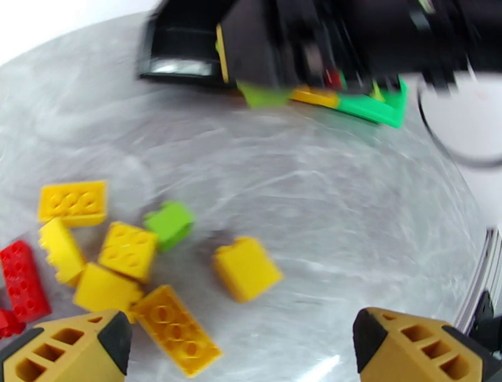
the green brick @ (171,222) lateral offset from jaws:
5.4 cm left
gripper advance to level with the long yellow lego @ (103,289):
4.7 cm
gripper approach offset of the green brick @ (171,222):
9.8 cm
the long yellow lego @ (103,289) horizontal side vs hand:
left
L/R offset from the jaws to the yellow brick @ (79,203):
13.3 cm left
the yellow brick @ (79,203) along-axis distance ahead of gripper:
10.0 cm
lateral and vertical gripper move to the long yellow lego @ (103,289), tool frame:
9.6 cm left; 3.9 cm down
